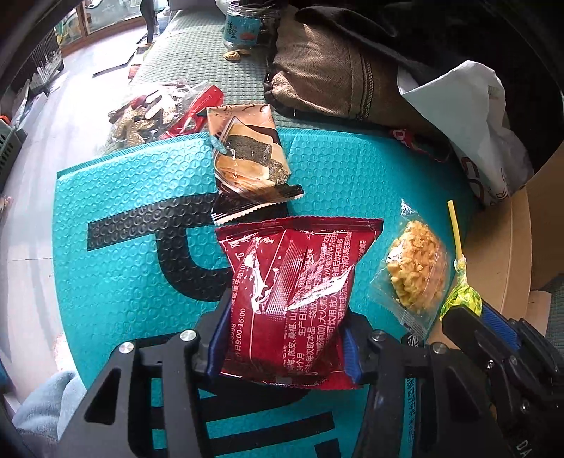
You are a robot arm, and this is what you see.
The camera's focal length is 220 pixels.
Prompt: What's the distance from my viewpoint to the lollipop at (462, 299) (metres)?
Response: Around 0.082 metres.

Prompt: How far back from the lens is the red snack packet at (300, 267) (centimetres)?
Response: 9.7 centimetres from the camera.

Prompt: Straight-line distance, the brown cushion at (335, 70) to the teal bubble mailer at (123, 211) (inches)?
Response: About 9.9 inches.

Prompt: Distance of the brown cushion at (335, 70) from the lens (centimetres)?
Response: It's roughly 18.2 centimetres from the lens.

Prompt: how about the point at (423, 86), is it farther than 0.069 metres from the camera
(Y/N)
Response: Y

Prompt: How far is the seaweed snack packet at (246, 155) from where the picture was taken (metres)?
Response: Roughly 0.148 metres.

